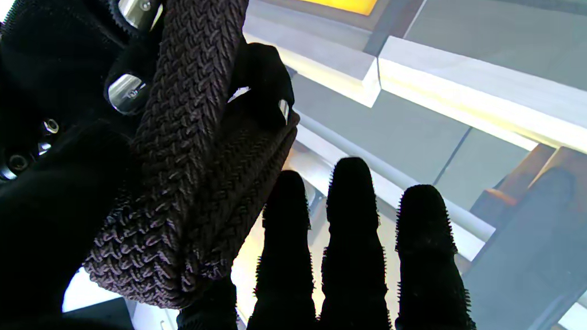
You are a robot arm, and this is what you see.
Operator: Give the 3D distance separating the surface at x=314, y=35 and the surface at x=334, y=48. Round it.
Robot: I'd say 0.06 m.
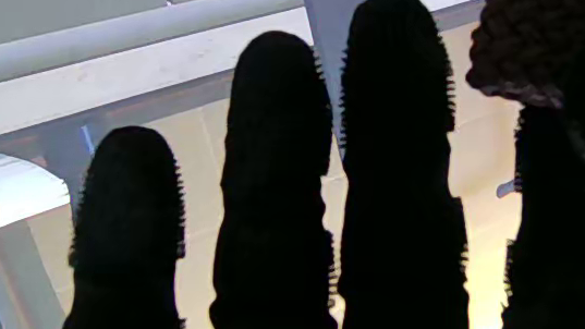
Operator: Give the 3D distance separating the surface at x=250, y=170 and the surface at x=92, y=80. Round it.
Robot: I'd say 0.26 m.
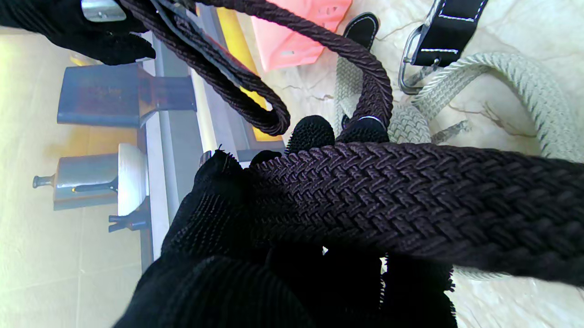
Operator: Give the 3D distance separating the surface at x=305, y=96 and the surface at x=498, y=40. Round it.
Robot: I'd say 0.29 m.
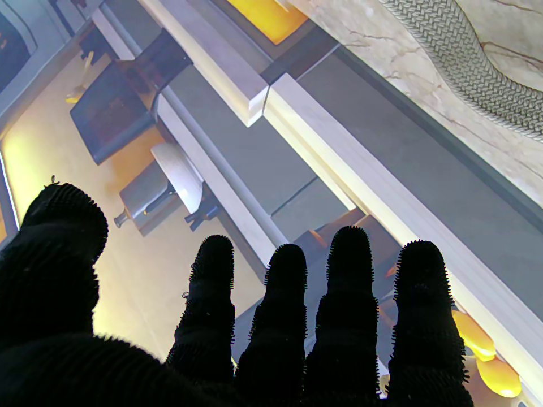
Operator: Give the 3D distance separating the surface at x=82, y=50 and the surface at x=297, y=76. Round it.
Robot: I'd say 0.49 m.
